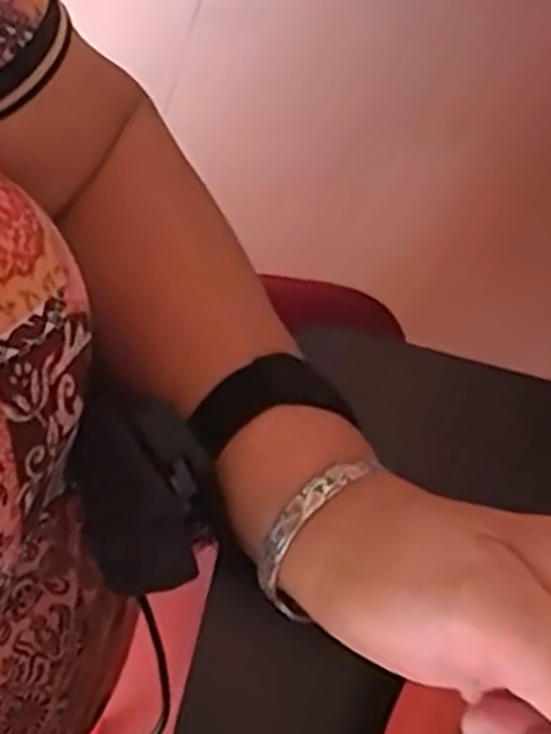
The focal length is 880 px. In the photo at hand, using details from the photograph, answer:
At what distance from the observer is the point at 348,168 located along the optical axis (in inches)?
64.28

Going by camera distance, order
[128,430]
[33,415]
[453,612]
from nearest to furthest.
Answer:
1. [453,612]
2. [33,415]
3. [128,430]

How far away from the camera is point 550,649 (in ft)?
0.732

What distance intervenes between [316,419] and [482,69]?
143.5 centimetres

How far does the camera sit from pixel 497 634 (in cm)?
22.4

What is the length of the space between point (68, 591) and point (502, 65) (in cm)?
146.0

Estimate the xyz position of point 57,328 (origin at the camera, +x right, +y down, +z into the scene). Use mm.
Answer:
(-68, -12, 267)

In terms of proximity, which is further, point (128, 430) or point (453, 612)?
point (128, 430)

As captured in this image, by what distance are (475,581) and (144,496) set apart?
0.102 metres

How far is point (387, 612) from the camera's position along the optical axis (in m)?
0.239

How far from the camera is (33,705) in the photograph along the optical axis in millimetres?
328

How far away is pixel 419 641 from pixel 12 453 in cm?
12.2

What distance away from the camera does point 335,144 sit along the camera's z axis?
1.655 meters

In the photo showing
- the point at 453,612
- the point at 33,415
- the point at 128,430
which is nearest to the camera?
the point at 453,612

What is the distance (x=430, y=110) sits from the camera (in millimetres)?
1612

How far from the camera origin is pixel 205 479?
27.7 cm

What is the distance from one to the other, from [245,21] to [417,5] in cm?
32.8

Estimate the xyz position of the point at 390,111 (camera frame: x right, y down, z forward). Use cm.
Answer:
(21.5, -48.2, 162.8)

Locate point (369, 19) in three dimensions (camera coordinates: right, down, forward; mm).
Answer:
(180, -669, 1636)

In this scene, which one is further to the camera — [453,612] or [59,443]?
[59,443]

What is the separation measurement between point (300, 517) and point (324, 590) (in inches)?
0.87

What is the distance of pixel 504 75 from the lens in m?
1.555
